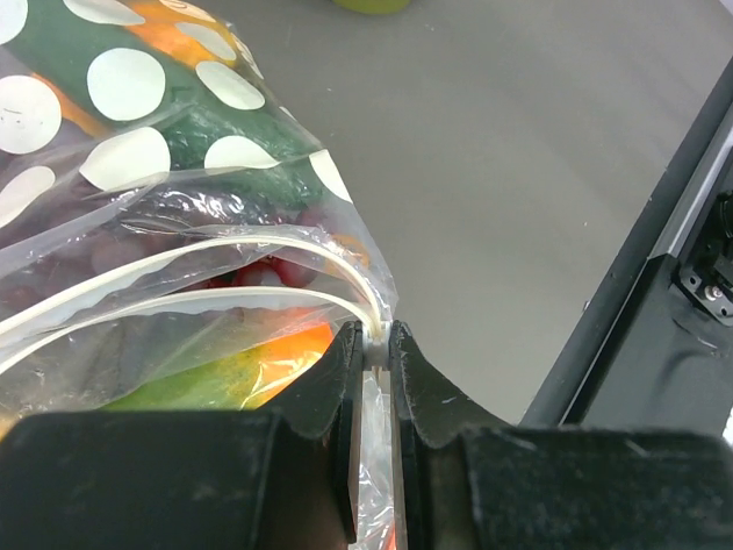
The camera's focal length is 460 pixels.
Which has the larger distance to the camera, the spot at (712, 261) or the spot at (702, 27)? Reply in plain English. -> The spot at (702, 27) lies farther out.
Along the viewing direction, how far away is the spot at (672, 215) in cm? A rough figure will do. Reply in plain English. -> Roughly 42 cm.
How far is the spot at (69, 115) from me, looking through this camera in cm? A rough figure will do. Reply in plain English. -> About 17 cm from the camera.
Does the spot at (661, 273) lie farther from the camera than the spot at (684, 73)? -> Nope.
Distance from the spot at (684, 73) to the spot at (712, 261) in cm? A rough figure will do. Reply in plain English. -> Best guess: 21 cm.
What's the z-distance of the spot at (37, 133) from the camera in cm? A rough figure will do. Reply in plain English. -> Somewhere near 17 cm.
